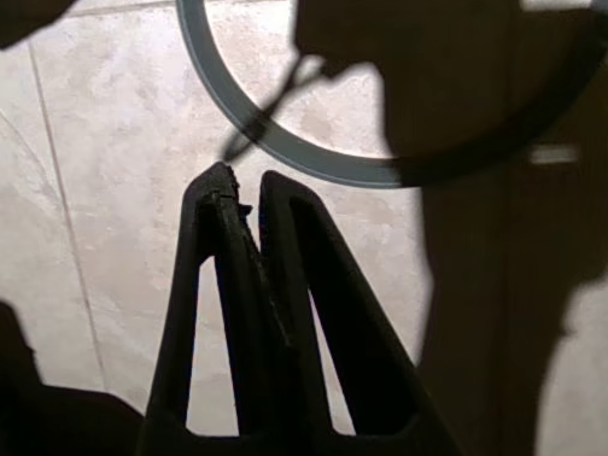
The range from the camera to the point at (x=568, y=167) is 0.515 m.
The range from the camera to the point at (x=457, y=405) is 0.598 m.
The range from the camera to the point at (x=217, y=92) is 0.508 m.
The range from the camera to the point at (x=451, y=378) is 0.587 m.
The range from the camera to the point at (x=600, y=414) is 0.592 m.
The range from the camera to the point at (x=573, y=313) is 0.558 m.
